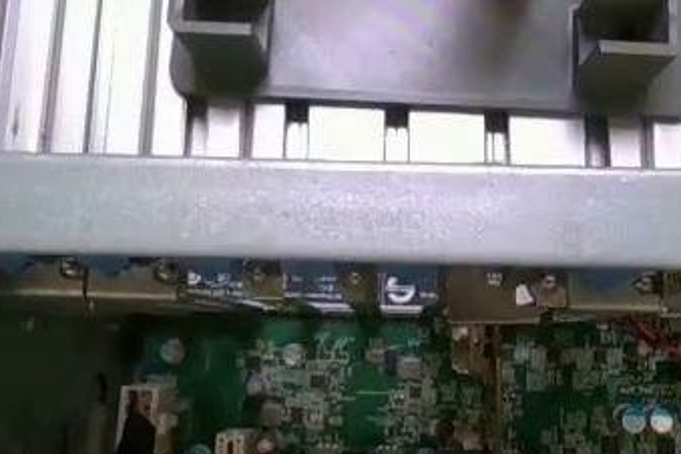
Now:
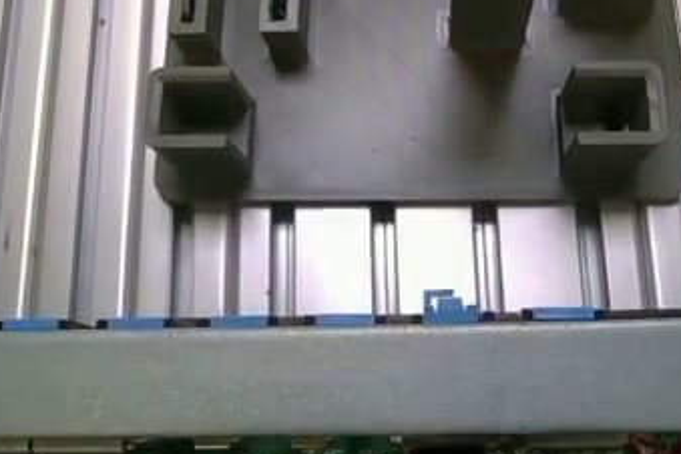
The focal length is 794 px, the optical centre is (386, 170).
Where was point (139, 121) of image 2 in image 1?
[155, 13]
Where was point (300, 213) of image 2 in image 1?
[314, 112]
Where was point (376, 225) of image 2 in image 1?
[389, 129]
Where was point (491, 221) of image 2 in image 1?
[501, 130]
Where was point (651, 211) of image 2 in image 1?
[657, 130]
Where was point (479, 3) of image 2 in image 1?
out of view
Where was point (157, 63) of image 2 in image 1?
out of view
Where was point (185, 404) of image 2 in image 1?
[272, 228]
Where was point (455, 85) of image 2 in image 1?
out of view
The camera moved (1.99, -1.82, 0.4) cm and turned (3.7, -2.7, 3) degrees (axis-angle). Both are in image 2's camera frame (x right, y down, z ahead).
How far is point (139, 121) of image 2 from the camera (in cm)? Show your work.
In image 1: (155, 13)
Lens distortion: small
Corrected for the turn = (155, 13) rotated by (-3.7, 2.7, -3) degrees = (191, 78)
Parallax in x = 191 - 139 = 52 px
Pixels from centre = 191 - 386 = -195 px
Depth = (focal length · move right - pixels from centre · move ahead) / parallax = (794 · 1.99 - (-195) · 0.4) / 52 = (1580.06 - (-78)) / 52 = 1658.06 / 52 = 31.9 cm
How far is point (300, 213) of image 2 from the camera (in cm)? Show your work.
In image 1: (314, 112)
Lens distortion: small
Corrected for the turn = (314, 112) rotated by (-3.7, 2.7, -3) degrees = (350, 166)
Parallax in x = 350 - 300 = 50 px
Pixels from centre = 350 - 386 = -36 px
Depth = (focal length · move right - pixels from centre · move ahead) / parallax = (794 · 1.99 - (-36) · 0.4) / 50 = (1580.06 - (-14.4)) / 50 = 1594.46 / 50 = 31.9 cm
